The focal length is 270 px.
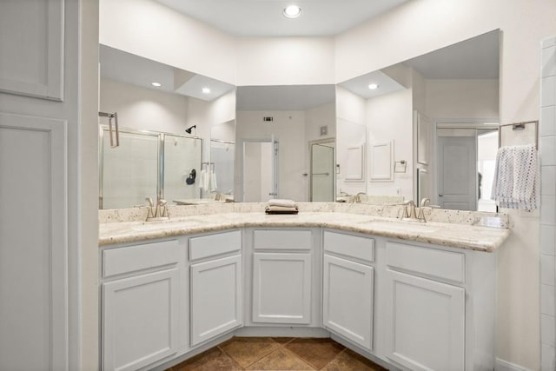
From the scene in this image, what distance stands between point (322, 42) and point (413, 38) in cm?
85

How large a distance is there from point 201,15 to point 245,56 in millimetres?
493

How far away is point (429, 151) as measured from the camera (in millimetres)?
2029

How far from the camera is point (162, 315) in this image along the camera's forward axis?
1.59 m

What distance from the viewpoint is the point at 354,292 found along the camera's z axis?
5.88ft

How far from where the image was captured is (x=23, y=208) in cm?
90

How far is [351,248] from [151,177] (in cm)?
158

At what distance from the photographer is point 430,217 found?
2.02 metres

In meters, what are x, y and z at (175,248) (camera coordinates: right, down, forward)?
(-0.61, 0.38, 1.64)

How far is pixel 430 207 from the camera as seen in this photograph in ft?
6.64

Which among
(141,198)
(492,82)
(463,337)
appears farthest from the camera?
(141,198)

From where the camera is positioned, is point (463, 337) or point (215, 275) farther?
point (215, 275)

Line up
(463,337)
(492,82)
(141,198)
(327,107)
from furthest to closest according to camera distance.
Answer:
(327,107), (141,198), (492,82), (463,337)

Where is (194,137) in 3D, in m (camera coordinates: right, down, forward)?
(-0.73, -0.41, 2.38)

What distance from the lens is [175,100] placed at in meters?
2.27

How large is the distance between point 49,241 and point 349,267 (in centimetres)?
157

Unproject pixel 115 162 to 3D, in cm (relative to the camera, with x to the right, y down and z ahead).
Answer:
(-116, -16, 195)

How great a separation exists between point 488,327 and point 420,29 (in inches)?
81.4

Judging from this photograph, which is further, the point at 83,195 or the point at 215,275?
the point at 215,275

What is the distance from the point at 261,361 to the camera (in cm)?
180

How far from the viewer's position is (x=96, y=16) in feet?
3.72

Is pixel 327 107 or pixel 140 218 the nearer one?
pixel 140 218

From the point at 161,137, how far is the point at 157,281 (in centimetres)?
115
